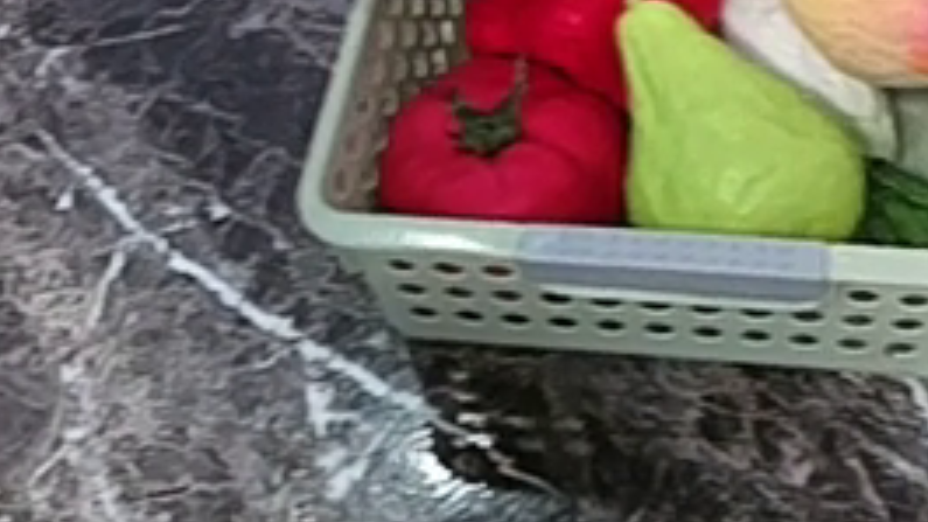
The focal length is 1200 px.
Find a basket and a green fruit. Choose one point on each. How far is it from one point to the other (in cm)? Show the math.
Basket: at (870, 334), depth ≈ 33.5 cm
Green fruit: at (740, 159), depth ≈ 30.2 cm
Gap in the image plane ≈ 6.3 cm
Depth gap = 33.5 - 30.2 = 3.3 cm
Distance = sqrt(gap in the image plane^2 + depth gap^2) = sqrt(6.3^2 + 3.3^2) = 7.1 cm
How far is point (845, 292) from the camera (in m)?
0.32
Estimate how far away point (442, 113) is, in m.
0.35
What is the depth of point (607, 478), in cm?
36.6
